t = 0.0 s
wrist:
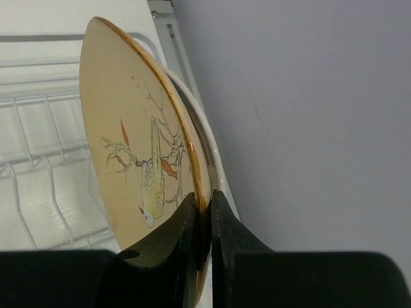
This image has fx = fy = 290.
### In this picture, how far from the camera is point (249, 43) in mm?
About 372 millimetres

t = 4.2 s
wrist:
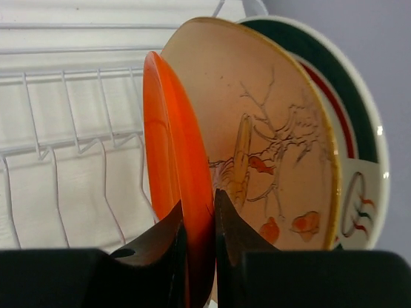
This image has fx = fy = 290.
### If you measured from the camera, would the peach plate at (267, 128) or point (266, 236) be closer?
Point (266, 236)

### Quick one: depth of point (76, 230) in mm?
About 265 millimetres

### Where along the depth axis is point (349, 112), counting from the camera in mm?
About 149 millimetres

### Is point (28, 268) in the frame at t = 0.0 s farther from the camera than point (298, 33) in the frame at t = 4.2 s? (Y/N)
N

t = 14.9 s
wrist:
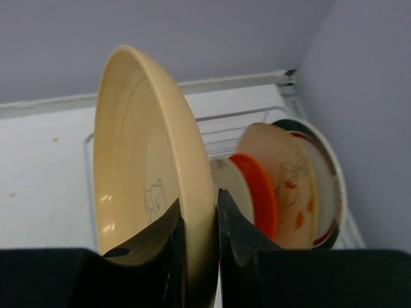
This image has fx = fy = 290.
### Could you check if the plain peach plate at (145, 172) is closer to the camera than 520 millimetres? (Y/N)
Y

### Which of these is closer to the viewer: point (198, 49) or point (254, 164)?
Point (254, 164)

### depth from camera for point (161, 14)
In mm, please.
About 444 millimetres

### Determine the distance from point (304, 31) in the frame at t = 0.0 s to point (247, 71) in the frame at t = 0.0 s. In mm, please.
About 97 millimetres

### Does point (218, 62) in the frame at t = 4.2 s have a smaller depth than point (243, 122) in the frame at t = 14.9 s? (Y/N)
Y

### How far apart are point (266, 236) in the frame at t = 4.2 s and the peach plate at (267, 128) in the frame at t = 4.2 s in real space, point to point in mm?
About 94 millimetres

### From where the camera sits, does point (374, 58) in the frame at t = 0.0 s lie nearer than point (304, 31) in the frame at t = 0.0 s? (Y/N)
Y

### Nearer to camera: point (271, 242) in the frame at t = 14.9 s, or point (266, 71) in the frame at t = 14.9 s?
Point (271, 242) in the frame at t = 14.9 s

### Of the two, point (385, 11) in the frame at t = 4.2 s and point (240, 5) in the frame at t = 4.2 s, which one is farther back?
Point (240, 5) in the frame at t = 4.2 s

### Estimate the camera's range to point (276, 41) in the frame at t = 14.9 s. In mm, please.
About 554 millimetres

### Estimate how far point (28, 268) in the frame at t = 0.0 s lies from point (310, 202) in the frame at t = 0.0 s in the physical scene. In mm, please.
About 350 millimetres

